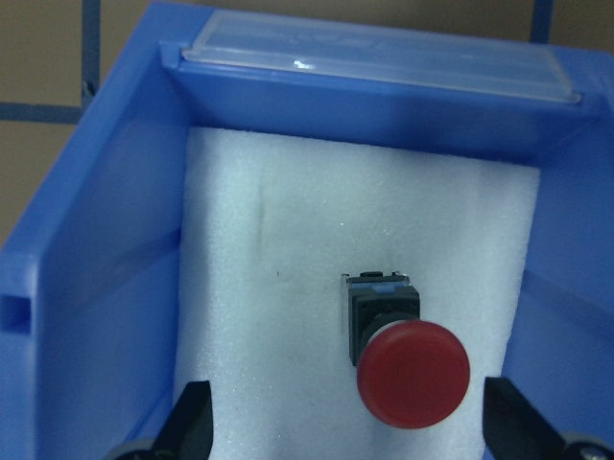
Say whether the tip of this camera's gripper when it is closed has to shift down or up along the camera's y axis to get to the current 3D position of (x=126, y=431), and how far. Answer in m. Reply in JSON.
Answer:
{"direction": "down", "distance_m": 0.026}

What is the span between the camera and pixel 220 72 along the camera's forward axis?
177 millimetres

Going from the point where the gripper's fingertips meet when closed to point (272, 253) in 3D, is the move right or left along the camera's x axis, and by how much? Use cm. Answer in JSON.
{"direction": "left", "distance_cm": 3.1}

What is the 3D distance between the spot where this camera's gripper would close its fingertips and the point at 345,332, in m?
0.066

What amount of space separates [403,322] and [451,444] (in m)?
0.126

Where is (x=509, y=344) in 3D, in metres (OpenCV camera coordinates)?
(0.101, 0.057, 0.225)

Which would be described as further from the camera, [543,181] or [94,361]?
[543,181]

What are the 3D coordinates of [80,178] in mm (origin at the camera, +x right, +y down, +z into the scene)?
(-69, -16, 133)

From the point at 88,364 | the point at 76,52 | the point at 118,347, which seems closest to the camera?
the point at 88,364

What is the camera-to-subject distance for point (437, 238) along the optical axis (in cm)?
21.9

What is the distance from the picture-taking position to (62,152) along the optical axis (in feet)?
0.453

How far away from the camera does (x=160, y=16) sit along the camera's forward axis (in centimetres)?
18.5

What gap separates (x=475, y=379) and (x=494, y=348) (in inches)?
0.76

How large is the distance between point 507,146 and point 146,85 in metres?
0.158

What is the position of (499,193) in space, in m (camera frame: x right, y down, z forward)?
(0.092, -0.019, 0.217)

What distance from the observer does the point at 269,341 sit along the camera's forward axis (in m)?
0.227

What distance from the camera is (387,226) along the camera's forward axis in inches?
8.61

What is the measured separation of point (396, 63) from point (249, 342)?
0.149m

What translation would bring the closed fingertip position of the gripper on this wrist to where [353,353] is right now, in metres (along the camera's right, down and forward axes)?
(0.006, -0.006, 0.028)

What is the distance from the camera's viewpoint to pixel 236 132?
21.5 cm

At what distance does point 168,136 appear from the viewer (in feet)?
0.631

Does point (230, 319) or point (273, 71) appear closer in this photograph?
point (273, 71)

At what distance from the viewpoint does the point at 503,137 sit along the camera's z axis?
199 mm

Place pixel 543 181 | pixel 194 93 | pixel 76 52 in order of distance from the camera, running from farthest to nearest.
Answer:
pixel 76 52 > pixel 543 181 > pixel 194 93

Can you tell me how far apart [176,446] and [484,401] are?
3.83 inches

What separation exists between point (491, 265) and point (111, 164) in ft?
0.578
